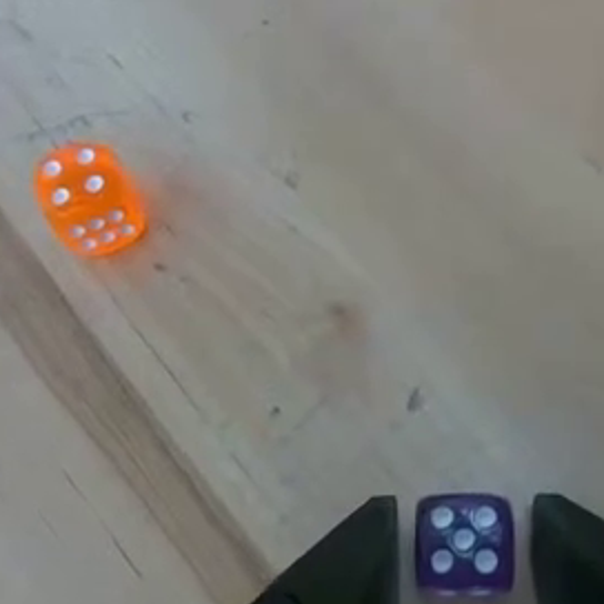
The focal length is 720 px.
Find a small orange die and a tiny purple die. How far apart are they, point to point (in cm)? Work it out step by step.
Small orange die: at (89, 198), depth ≈ 12.1 cm
Tiny purple die: at (465, 542), depth ≈ 10.6 cm
Offset across the image ≈ 8.3 cm
Depth offset = 12.1 - 10.6 = 1.5 cm
Distance = √(offset across the image² + depth offset²) = √(8.3² + 1.5²) = 8.4 cm
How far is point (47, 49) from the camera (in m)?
0.148
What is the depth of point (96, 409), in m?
0.122
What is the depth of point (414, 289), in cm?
12.5
